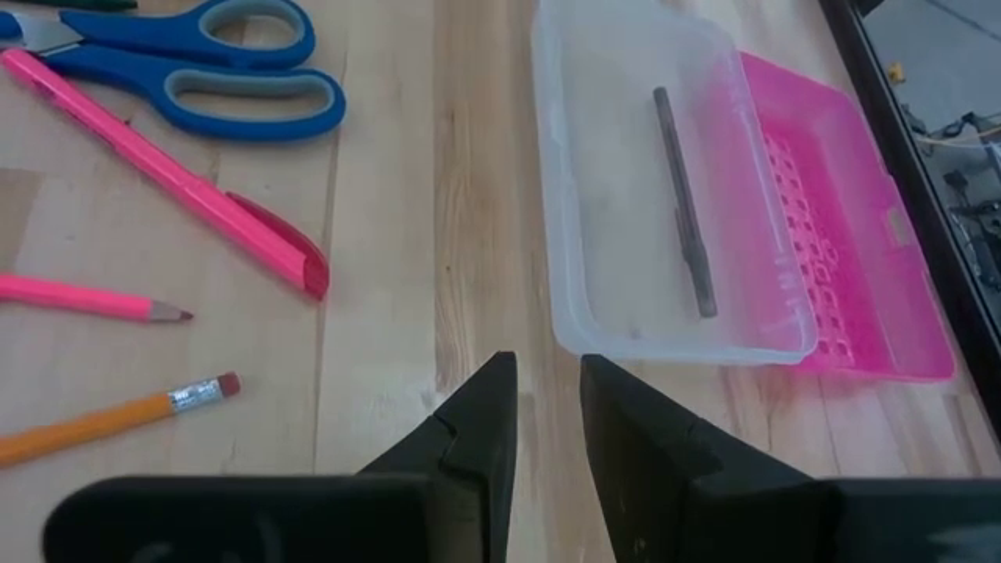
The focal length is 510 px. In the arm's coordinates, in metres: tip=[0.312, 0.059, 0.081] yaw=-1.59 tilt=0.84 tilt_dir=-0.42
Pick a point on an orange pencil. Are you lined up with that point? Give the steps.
Orange pencil: at (39, 440)
Where the gripper would land if lowered vertically: (425, 425)
Gap right in the image ≈ -0.113 m
Gap up in the image ≈ -0.011 m
Image right, in the arm's axes = (cos(yaw), sin(yaw)) = (cos(-1.59), sin(-1.59)) = (-0.019, -1.000)
Image up, in the arm's axes = (-sin(yaw), cos(yaw)) = (1.000, -0.019)
Move = gap right * image right + gap up * image up = -0.113 * (-0.019, -1.000) + (-0.011) * (1.000, -0.019) = (-0.009, 0.113) m
Target = tip + move = (0.312, 0.059) + (-0.009, 0.113) = (0.303, 0.172) m
Distance to move = sqrt((-0.009)^2 + 0.113^2) = 0.113 m
Lined up (within 0.02 m)? 0.113 >= 0.02, so no
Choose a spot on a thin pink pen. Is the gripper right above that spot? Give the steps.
Thin pink pen: at (25, 290)
Where the gripper would land if lowered vertically: (425, 425)
Gap right in the image ≈ -0.130 m
Gap up in the image ≈ 0.033 m
Image right, in the arm's axes = (cos(yaw), sin(yaw)) = (cos(-1.59), sin(-1.59)) = (-0.019, -1.000)
Image up, in the arm's axes = (-sin(yaw), cos(yaw)) = (1.000, -0.019)
Move = gap right * image right + gap up * image up = -0.130 * (-0.019, -1.000) + 0.033 * (1.000, -0.019) = (0.035, 0.129) m
Target = tip + move = (0.312, 0.059) + (0.035, 0.129) = (0.347, 0.188) m
Distance to move = sqrt(0.035^2 + 0.129^2) = 0.134 m
Lined up (within 0.02 m)? 0.134 >= 0.02, so no
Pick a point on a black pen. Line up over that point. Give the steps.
Black pen: at (693, 249)
Where the gripper would land if lowered vertically: (425, 425)
Gap right in the image ≈ 0.144 m
Gap up in the image ≈ 0.102 m
Image right, in the arm's axes = (cos(yaw), sin(yaw)) = (cos(-1.59), sin(-1.59)) = (-0.019, -1.000)
Image up, in the arm's axes = (-sin(yaw), cos(yaw)) = (1.000, -0.019)
Move = gap right * image right + gap up * image up = 0.144 * (-0.019, -1.000) + 0.102 * (1.000, -0.019) = (0.099, -0.146) m
Target = tip + move = (0.312, 0.059) + (0.099, -0.146) = (0.411, -0.087) m
Distance to move = sqrt(0.099^2 + (-0.146)^2) = 0.176 m
Lined up already (within 0.02 m)? 0.176 >= 0.02, so no
